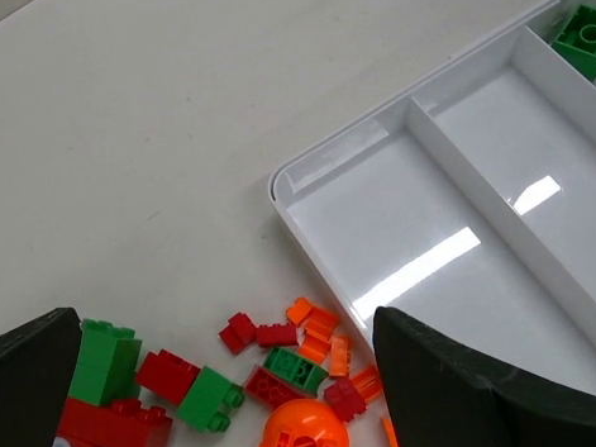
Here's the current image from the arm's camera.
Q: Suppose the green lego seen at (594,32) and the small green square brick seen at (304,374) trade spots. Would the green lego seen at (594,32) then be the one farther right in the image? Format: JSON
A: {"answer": "no"}
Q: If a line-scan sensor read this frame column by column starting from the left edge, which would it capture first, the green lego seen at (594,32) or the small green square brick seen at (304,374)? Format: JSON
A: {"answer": "the small green square brick"}
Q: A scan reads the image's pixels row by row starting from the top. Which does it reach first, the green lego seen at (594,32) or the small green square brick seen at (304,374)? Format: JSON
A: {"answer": "the green lego"}
